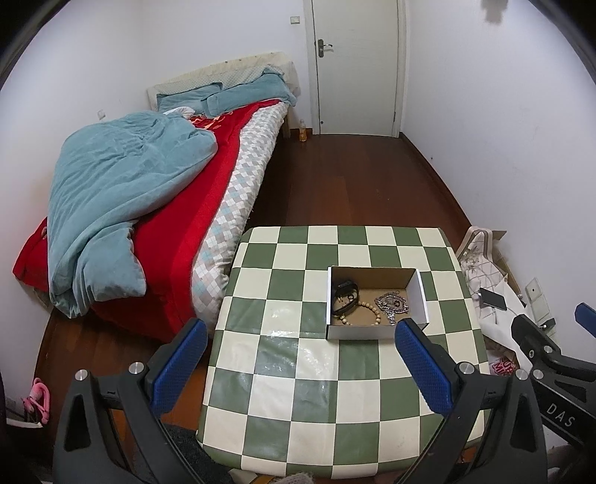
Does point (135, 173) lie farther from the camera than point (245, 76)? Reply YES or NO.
NO.
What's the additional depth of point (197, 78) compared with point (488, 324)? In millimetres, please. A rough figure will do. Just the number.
1019
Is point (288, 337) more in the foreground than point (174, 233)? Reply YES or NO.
YES.
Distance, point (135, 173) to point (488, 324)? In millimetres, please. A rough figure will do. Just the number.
1348
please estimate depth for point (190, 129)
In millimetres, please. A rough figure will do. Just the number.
787
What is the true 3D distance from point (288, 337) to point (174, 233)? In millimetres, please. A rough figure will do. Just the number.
406
